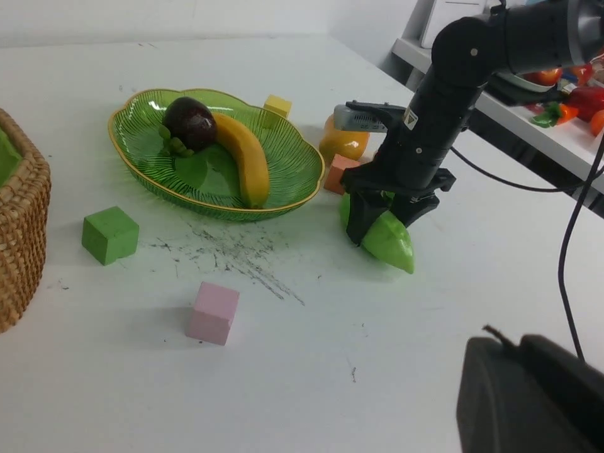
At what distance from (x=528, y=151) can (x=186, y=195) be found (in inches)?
35.12

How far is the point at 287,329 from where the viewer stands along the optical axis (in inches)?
21.46

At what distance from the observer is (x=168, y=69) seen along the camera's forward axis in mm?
881

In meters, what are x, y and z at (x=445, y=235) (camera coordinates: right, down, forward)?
(0.191, 0.012, 0.764)

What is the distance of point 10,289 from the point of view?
403 millimetres

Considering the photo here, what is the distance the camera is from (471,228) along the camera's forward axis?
80.0 centimetres

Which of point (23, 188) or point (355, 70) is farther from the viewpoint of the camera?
point (355, 70)

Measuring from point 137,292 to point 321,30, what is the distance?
2.800 ft

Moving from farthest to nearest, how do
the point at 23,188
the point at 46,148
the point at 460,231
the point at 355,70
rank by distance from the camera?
the point at 355,70
the point at 460,231
the point at 46,148
the point at 23,188

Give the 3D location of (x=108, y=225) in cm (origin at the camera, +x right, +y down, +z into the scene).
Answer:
(-17.5, -0.1, 51.0)

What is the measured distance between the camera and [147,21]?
910 millimetres

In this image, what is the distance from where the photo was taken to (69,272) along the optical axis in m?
0.503

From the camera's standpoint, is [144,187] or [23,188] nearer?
[23,188]

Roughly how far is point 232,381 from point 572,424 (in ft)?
1.352

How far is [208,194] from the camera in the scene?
0.646 metres

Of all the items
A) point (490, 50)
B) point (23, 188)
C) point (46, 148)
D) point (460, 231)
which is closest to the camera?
point (23, 188)

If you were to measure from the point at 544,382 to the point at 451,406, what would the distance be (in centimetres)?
47.3

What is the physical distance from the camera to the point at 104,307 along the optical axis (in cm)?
48.7

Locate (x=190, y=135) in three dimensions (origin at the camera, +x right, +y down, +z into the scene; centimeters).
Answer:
(-12.8, -10.4, 65.0)

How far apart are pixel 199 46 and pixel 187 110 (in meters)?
0.378

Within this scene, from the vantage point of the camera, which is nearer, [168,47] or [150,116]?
[150,116]

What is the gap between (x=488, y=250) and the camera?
76.9 cm

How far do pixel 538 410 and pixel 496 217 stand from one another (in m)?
0.799
